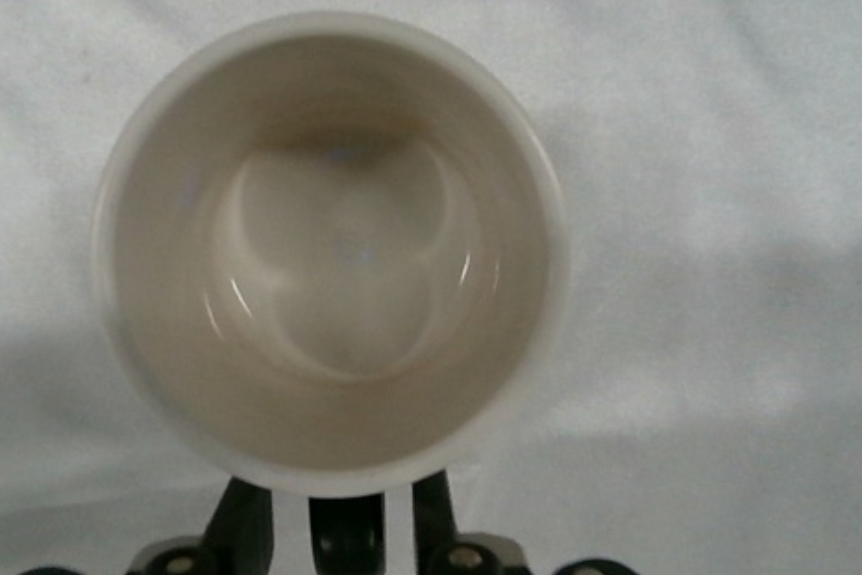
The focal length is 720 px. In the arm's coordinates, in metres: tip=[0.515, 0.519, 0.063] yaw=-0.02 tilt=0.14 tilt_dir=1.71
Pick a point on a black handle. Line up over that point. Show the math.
Black handle: at (344, 529)
Going straight down, the gripper lands at: (340, 498)
Gap right in the image ≈ 0.002 m
Gap up in the image ≈ -0.005 m
Image right, in the arm's axes = (cos(yaw), sin(yaw)) = (cos(-0.02), sin(-0.02)) = (1.000, -0.020)
Image up, in the arm's axes = (-sin(yaw), cos(yaw)) = (0.020, 1.000)
Move = gap right × image right + gap up × image up = 0.002 × (1.000, -0.020) + (-0.005) × (0.020, 1.000) = (0.002, -0.005) m
Goal = tip + move = (0.515, 0.519) + (0.002, -0.005) = (0.517, 0.514) m
Length of the move = √(0.002² + (-0.005)²) = 0.005 m
Lined up before the move (within 0.02 m)? 0.005 < 0.02, so yes
